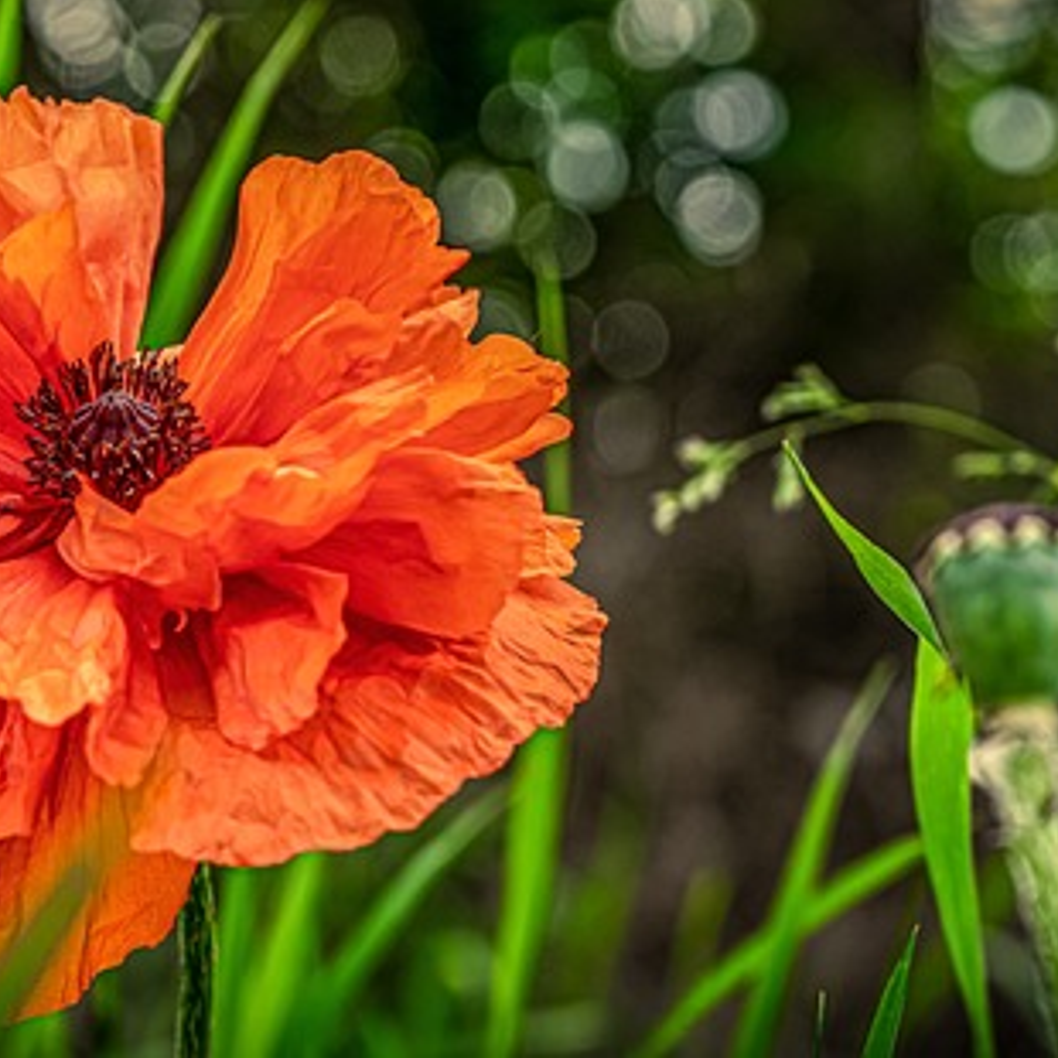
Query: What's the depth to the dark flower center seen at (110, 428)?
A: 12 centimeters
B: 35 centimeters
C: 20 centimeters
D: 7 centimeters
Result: B: 35 centimeters
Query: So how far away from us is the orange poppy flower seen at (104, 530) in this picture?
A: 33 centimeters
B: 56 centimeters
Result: A: 33 centimeters
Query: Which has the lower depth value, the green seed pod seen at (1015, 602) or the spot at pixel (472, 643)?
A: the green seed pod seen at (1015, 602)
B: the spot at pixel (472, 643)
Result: B: the spot at pixel (472, 643)
